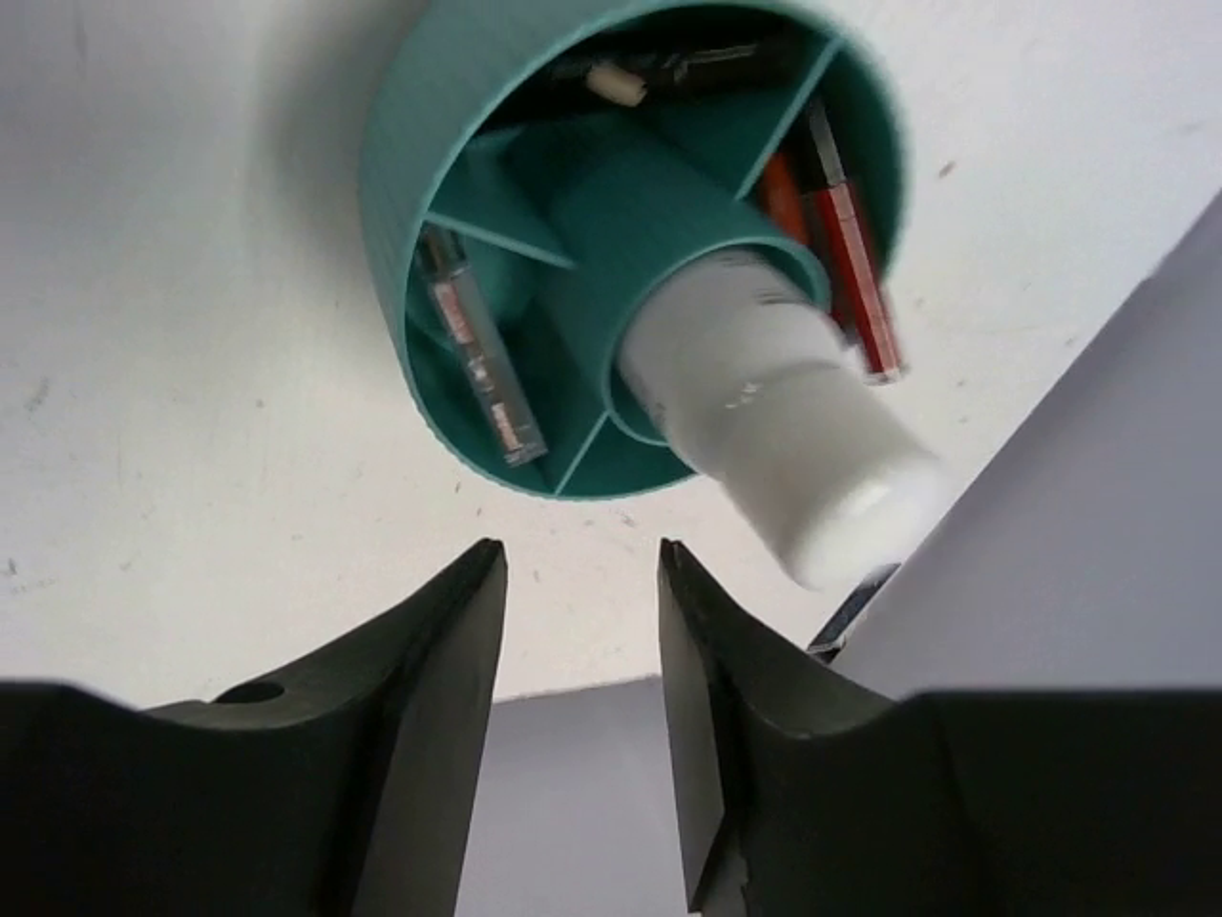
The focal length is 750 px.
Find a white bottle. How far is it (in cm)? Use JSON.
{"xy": [783, 421], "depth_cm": 14.0}
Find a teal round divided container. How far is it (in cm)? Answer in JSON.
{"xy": [430, 172], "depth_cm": 15.6}
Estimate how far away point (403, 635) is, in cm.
9.3
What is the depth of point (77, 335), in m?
0.239
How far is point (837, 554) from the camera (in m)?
0.139
